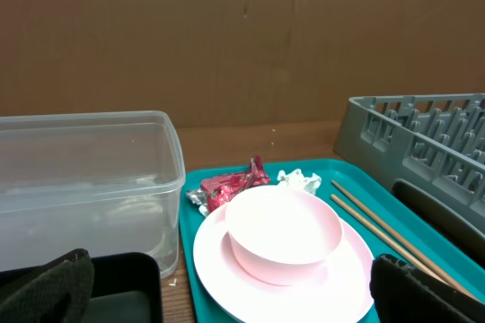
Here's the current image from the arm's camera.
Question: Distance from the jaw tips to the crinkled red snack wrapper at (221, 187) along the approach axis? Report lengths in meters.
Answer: 0.26 m

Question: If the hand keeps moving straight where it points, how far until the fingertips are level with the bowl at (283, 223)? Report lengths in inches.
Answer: 8 in

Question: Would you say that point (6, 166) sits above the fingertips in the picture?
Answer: Yes

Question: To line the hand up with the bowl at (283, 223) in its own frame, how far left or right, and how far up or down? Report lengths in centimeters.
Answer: Right 6 cm / down 14 cm

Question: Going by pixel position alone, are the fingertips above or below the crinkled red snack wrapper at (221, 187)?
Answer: Below

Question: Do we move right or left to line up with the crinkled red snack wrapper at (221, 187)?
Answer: Left

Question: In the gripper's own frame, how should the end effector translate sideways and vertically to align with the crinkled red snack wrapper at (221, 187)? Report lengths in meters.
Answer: Left 0.02 m / down 0.13 m

